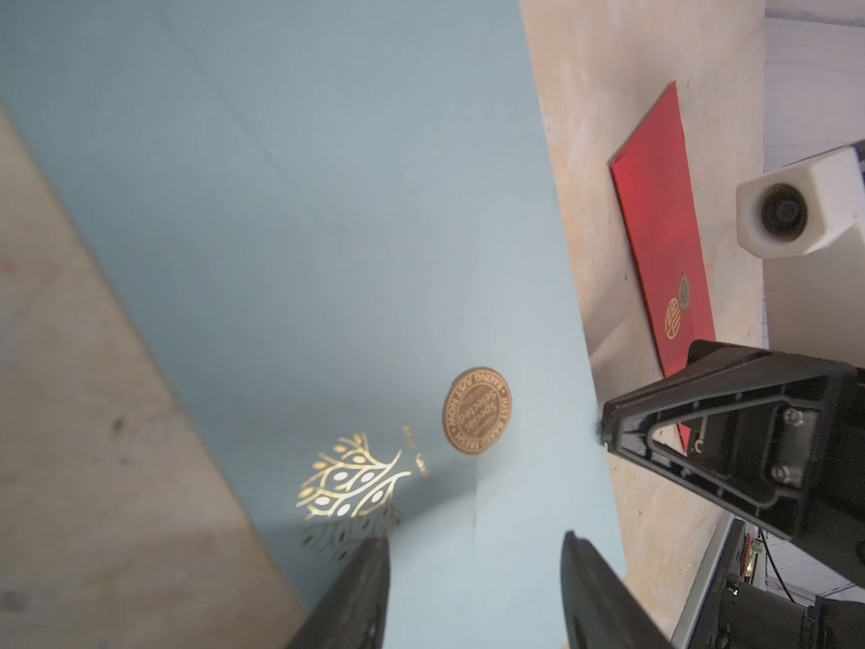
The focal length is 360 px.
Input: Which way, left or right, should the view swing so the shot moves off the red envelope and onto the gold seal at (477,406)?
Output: Left.
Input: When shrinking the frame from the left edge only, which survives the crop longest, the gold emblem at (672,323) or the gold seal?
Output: The gold emblem.
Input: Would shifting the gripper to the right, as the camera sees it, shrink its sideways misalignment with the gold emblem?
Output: Yes.
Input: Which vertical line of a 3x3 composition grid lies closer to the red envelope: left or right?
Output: Right.
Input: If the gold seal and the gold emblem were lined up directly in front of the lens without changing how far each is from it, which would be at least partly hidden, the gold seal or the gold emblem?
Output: The gold emblem.
